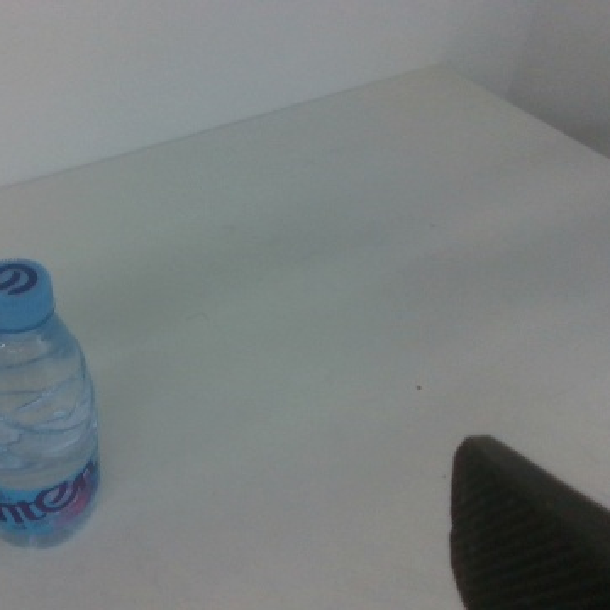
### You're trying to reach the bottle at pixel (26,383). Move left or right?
left

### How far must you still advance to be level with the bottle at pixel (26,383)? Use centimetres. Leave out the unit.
19.5

